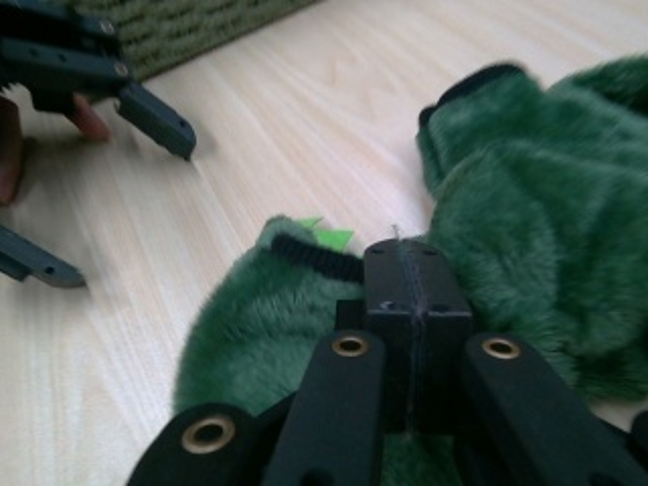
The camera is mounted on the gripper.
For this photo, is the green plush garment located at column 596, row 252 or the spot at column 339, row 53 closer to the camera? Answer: the green plush garment located at column 596, row 252
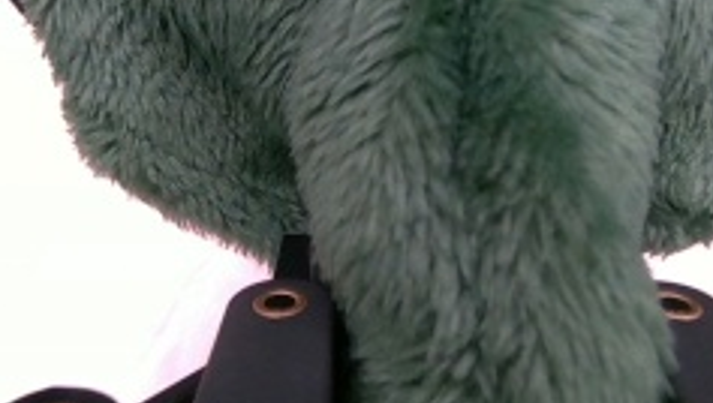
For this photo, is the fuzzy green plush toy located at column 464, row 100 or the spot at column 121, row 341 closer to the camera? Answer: the fuzzy green plush toy located at column 464, row 100
